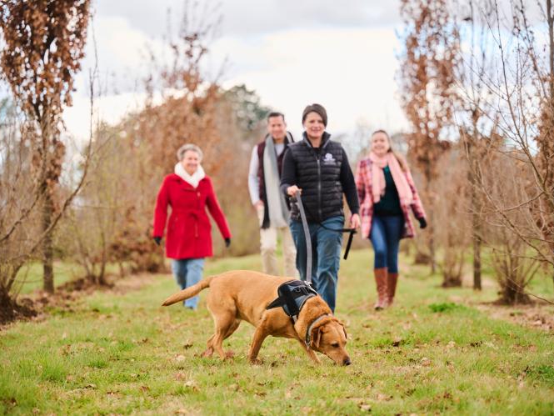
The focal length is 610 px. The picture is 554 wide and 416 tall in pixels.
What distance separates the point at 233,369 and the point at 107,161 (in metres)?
8.26

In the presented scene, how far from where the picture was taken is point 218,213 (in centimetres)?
907

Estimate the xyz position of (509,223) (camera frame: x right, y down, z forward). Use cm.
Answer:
(215, 14, 558)

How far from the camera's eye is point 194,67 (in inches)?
693

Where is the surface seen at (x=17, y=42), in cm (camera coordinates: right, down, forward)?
(-367, -234, 866)

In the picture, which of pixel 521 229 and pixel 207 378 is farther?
pixel 521 229

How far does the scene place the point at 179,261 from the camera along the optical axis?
882 cm

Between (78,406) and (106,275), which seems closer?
(78,406)

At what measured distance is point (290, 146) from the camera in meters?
6.83

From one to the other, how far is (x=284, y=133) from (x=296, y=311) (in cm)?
414

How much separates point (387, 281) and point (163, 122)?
10060 millimetres

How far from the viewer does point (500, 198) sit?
646cm

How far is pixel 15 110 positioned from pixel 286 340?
4.50 metres

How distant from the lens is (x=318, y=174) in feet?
22.0

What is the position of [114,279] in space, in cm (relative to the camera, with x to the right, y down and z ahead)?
(-386, 170, 1448)

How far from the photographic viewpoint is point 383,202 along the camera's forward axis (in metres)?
8.40

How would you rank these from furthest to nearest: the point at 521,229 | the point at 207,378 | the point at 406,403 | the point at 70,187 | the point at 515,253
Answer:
the point at 70,187 > the point at 515,253 > the point at 521,229 > the point at 207,378 > the point at 406,403

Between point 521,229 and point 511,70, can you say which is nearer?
point 511,70

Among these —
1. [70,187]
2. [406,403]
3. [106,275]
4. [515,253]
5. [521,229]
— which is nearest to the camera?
[406,403]

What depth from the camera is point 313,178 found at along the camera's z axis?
22.0ft

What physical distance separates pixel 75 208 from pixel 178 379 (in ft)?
23.3

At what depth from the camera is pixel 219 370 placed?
498 cm

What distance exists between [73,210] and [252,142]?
33.9 m
